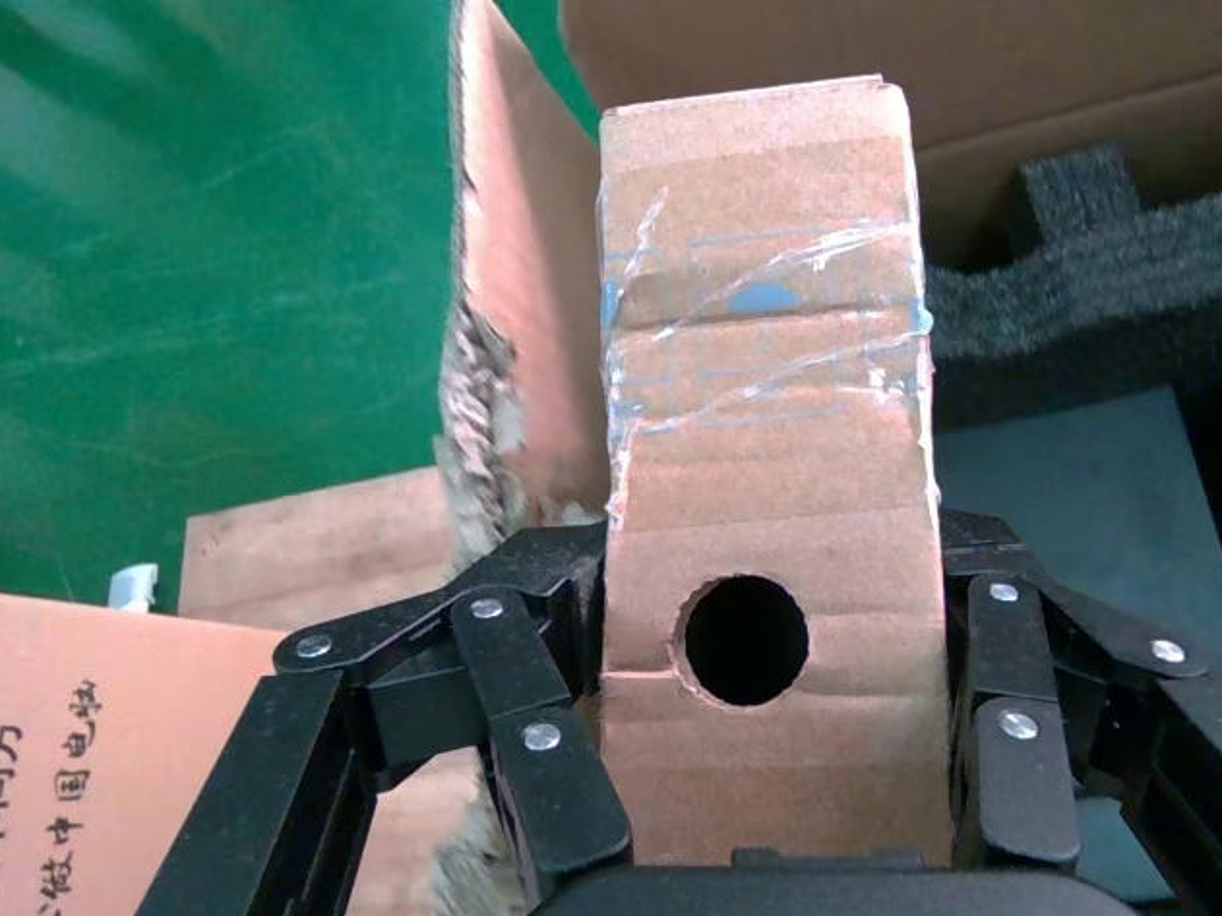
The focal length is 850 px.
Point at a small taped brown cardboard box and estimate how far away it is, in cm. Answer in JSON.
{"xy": [763, 485], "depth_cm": 13.1}
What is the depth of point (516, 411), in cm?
19.4
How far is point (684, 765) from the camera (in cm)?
12.5
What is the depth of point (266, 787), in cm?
8.7
